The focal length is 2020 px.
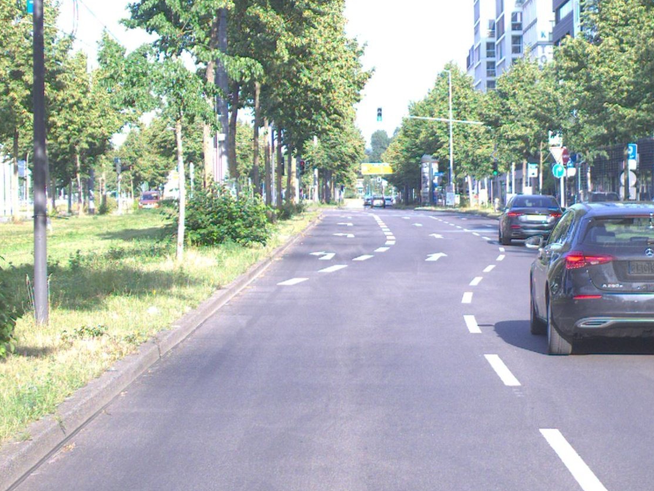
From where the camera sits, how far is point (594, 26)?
214ft

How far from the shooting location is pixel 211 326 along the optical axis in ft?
72.5

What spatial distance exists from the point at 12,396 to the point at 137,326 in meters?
6.65

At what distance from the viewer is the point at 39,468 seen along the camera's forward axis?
1081 cm

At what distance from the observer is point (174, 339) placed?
18.6m

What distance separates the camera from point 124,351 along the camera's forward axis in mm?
16933

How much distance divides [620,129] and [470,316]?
42.9m

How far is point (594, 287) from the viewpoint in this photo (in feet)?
58.4

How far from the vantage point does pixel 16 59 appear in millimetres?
75499

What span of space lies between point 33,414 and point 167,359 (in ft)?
17.9

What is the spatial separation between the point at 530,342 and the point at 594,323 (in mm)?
2439

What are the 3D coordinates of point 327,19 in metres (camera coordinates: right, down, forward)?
(0.00, -6.03, 54.18)

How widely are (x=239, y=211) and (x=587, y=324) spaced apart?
1080 inches

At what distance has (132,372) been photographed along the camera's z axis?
15.4 meters

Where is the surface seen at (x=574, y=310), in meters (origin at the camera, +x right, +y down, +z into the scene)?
(2.27, 0.59, 18.50)

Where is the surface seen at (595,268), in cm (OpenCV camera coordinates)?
(239, 20, 1795)

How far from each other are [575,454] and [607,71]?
52445 millimetres

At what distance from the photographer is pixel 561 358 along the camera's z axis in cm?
1844
